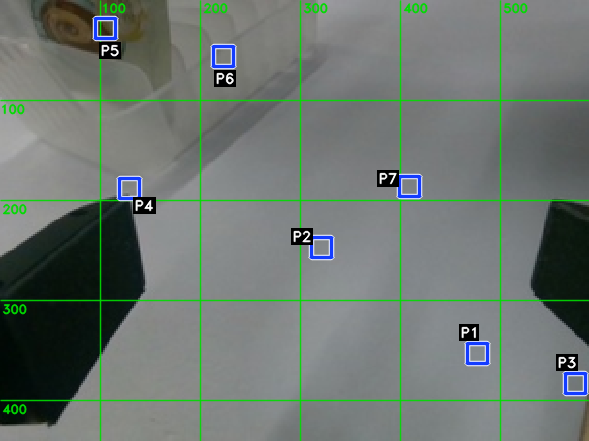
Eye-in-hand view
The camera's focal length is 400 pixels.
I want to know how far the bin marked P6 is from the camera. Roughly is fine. 10in
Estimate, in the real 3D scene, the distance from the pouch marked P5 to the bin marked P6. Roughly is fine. 3in
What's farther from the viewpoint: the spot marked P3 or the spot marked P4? the spot marked P4
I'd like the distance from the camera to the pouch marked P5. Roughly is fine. 9in
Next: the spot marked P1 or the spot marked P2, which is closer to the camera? the spot marked P1
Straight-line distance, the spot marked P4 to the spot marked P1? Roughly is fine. 8in
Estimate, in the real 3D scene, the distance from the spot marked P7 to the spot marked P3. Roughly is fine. 5in
